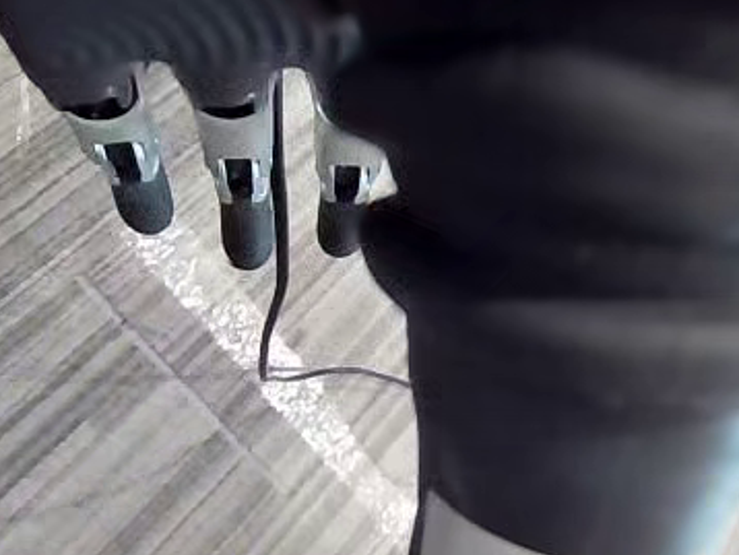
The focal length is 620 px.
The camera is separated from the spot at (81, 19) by 72 mm.
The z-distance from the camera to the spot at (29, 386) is 534 mm.
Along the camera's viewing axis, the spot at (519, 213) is 53 mm out.
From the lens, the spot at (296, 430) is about 659 mm away.
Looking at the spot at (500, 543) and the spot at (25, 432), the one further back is the spot at (25, 432).
